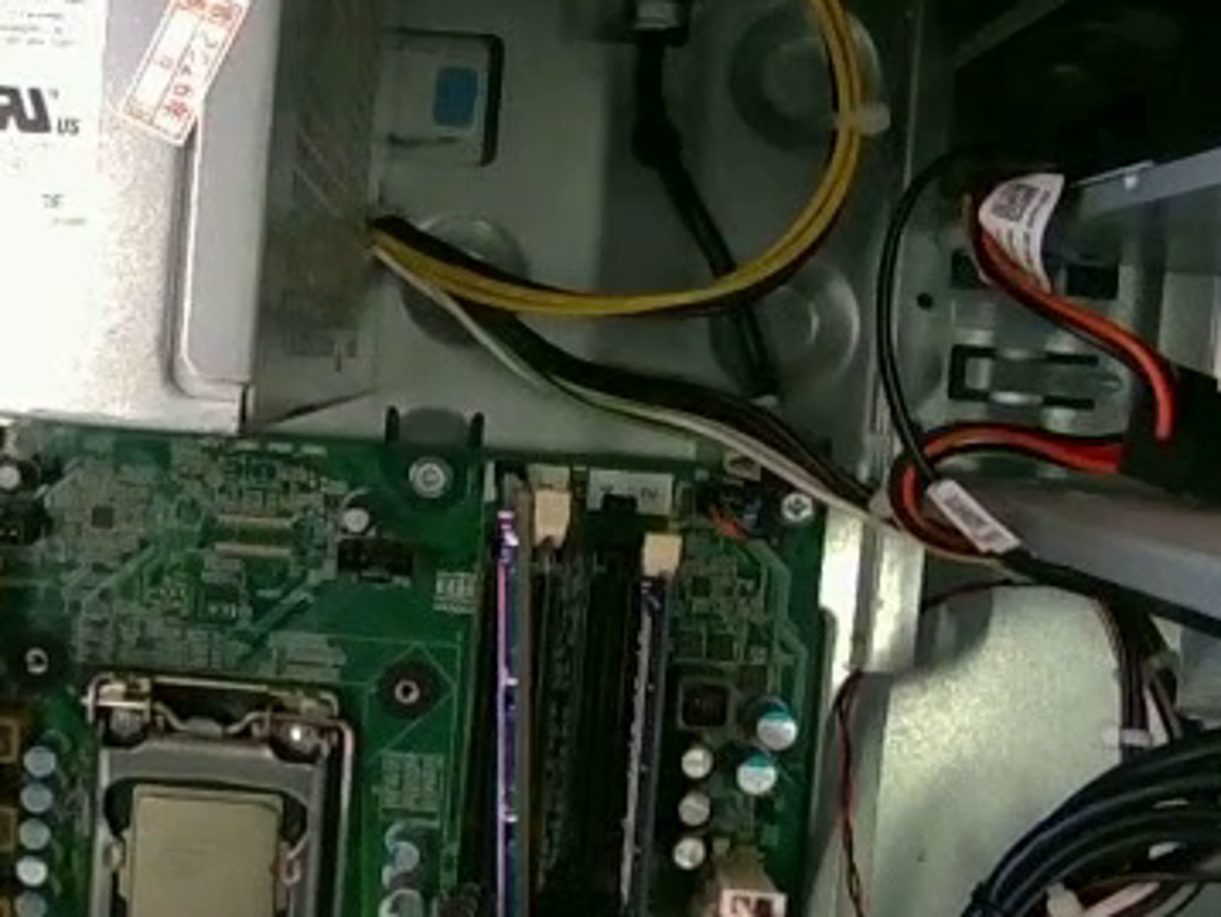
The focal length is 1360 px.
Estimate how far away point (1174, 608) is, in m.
0.16
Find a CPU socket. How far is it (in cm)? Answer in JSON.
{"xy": [213, 772], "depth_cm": 26.7}
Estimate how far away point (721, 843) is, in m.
0.26
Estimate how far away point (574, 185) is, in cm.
27.7
